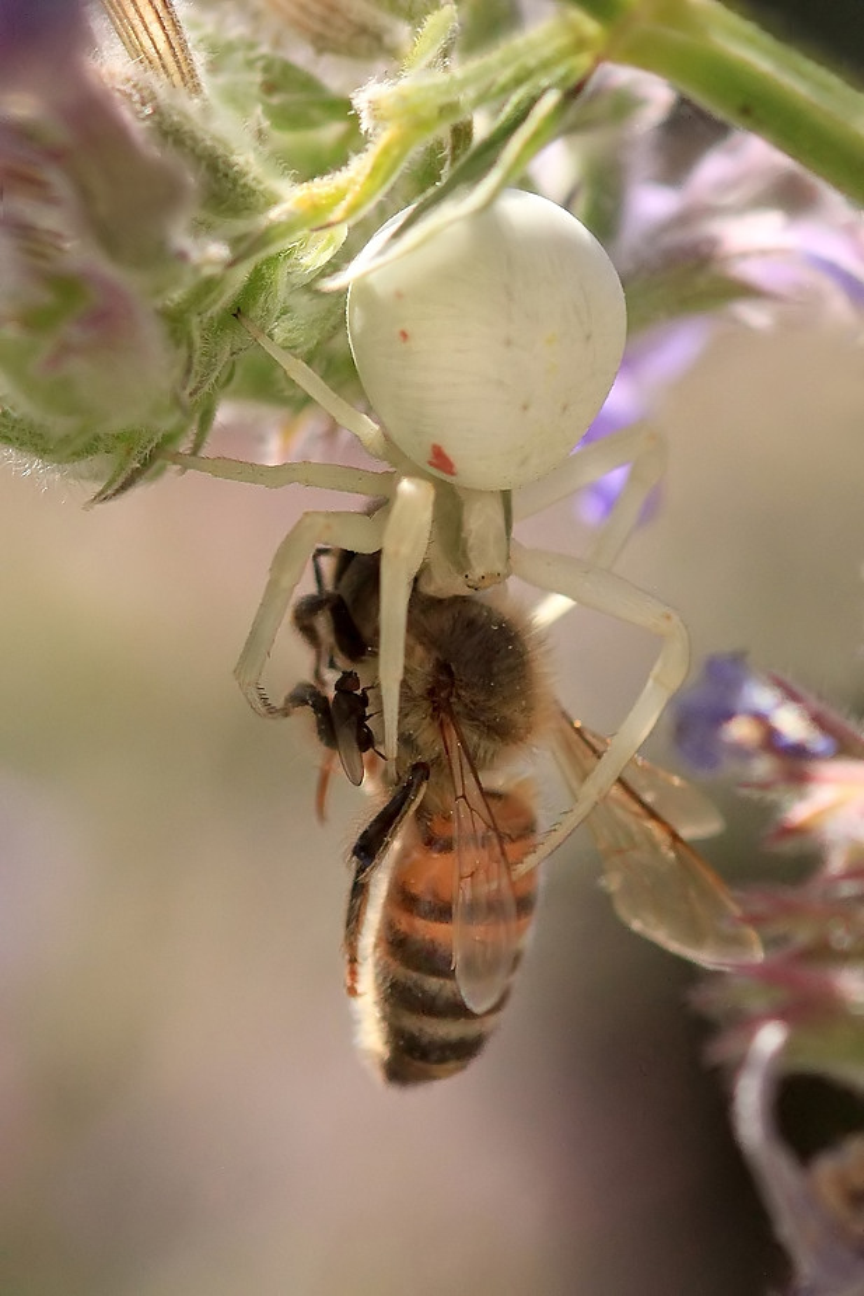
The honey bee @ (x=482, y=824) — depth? 5.7 cm
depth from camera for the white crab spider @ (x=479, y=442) 4.9 cm
